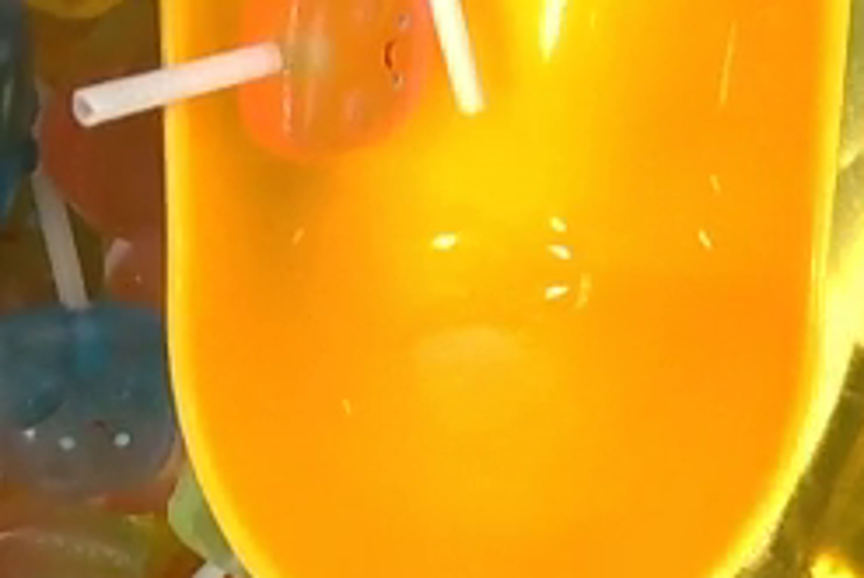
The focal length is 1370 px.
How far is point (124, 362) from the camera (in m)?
0.151
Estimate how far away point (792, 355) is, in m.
0.118
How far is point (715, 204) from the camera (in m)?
0.117
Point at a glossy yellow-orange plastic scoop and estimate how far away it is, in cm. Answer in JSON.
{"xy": [494, 359], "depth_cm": 11.8}
